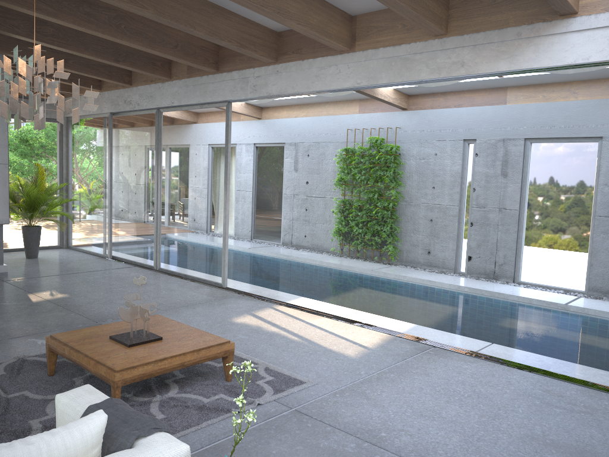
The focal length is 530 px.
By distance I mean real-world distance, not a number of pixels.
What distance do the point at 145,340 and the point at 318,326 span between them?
237 cm

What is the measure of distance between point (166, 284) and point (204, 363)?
3544mm

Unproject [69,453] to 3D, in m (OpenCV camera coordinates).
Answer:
(-0.92, 0.88, 2.07)

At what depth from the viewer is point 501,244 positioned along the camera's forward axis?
922 cm

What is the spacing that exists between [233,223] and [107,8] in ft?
27.2

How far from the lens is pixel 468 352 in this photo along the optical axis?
17.4ft

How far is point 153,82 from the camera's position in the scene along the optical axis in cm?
862

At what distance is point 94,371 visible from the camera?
12.1 feet

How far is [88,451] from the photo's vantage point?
2.14 meters

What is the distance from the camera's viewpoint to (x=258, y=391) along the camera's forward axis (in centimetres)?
414

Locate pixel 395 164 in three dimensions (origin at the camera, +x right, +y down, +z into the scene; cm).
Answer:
(178, -126, 1037)

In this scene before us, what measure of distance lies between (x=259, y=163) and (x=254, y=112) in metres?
1.28

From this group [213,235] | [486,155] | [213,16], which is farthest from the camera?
[486,155]

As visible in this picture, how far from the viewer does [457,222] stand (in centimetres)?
976

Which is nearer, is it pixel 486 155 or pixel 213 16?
pixel 213 16

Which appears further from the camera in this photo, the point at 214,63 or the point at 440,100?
the point at 440,100

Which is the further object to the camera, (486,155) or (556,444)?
(486,155)

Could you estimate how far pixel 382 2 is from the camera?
451 cm

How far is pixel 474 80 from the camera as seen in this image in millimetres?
8914

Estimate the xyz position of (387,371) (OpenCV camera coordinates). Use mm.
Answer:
(742, 1275, 4720)

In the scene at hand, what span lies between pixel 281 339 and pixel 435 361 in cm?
157

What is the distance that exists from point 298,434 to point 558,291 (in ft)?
21.6

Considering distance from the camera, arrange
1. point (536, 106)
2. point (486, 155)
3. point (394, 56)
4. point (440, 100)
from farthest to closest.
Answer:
1. point (440, 100)
2. point (486, 155)
3. point (536, 106)
4. point (394, 56)
